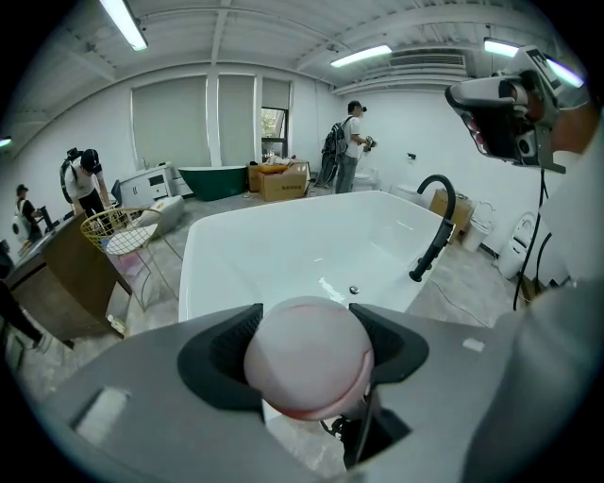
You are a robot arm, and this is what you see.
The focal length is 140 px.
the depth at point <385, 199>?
About 3.6 feet.

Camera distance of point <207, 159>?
About 7.4 feet.

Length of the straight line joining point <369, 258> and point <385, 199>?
About 1.7 feet.

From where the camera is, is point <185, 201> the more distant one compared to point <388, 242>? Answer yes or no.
Yes.

